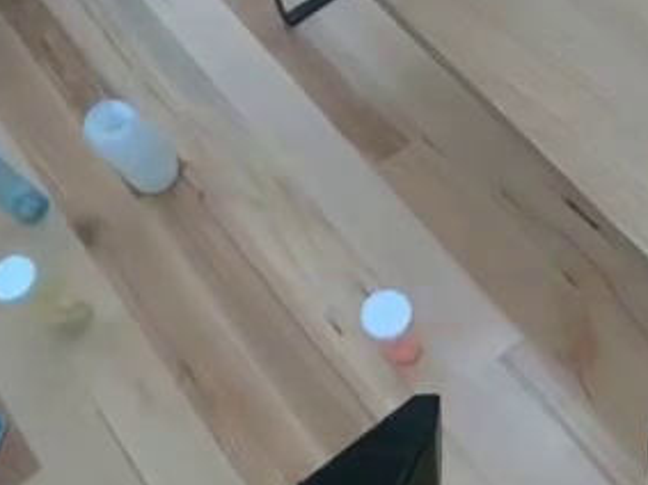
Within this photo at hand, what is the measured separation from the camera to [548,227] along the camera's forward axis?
44.7 cm

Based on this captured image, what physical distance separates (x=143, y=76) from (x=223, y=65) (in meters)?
0.06

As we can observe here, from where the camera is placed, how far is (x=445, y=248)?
1.504ft

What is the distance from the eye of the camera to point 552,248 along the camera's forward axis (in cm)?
44.2

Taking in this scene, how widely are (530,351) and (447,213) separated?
0.340 ft

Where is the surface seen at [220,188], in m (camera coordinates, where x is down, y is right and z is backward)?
(-0.034, -0.064, -0.514)

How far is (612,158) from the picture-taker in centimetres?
29.6

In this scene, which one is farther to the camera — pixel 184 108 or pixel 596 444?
pixel 184 108

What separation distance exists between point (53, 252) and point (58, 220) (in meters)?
0.02

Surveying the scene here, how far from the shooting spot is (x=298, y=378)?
444 millimetres

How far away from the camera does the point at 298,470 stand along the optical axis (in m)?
0.42

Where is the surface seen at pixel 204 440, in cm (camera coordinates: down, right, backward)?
(11.4, -6.6, -44.2)

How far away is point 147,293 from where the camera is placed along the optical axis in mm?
492

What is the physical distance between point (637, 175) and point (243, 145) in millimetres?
297

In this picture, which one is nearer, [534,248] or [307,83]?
[534,248]

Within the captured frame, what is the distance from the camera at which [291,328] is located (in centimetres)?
45.9

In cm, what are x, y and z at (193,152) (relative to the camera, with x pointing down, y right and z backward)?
(-5.9, -8.4, -53.2)

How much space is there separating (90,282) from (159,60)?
171 mm

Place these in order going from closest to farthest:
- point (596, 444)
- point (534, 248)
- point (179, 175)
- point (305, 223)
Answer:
point (596, 444)
point (534, 248)
point (305, 223)
point (179, 175)

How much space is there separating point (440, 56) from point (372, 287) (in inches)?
6.43

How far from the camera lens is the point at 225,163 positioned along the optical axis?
1.713 ft

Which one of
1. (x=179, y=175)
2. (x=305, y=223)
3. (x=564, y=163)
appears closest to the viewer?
(x=564, y=163)

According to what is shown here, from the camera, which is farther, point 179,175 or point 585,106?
point 179,175
